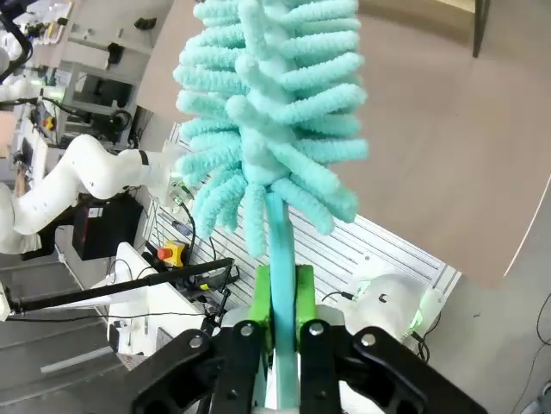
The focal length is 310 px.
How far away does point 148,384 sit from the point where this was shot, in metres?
Roughly 0.080 metres.

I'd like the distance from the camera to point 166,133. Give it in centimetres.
Around 220.3 centimetres.

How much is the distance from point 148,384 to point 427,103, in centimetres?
It comes to 61.8 centimetres.

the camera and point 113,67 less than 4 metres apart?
Yes

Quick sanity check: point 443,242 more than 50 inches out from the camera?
No

